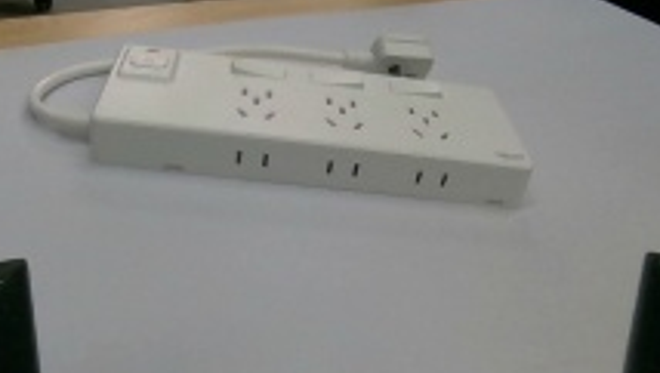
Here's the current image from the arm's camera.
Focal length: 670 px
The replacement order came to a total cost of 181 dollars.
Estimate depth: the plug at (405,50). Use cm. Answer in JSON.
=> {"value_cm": 41.1}
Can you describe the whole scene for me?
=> A white power strip with a row of outlets on top and more slots along its side rests on a pale, plain surface. Its cord loops out from the left end and runs behind it to a plug. Dark gripper tips show at the lower left and right edges, and a strip of wood-like tan is visible at the top.
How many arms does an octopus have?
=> An octopus has eight arms.
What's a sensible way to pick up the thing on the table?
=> Grip it firmly by its plastic body rather than pulling on the cord.
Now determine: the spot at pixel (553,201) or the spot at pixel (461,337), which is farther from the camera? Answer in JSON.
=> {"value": "spot at pixel (553,201)"}
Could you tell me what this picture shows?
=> It shows a white power strip with its cord and plug lying on a pale surface.
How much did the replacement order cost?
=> 181 dollars
